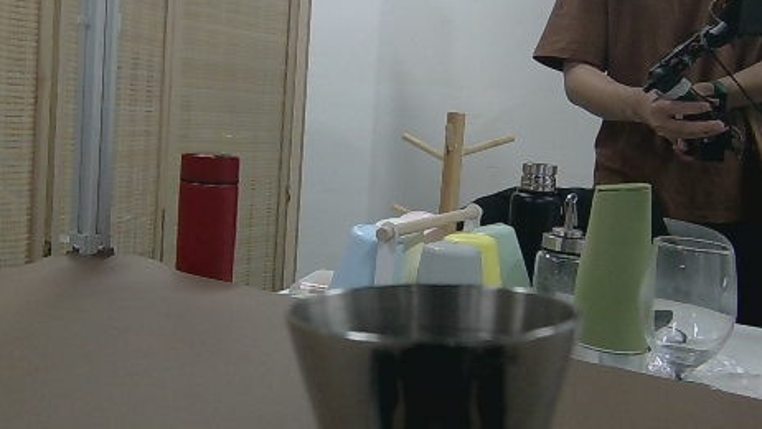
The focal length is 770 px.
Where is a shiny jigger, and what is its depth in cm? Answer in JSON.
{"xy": [436, 380], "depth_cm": 15.3}
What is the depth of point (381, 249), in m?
0.741
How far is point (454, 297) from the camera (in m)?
0.234
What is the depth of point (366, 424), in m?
0.167
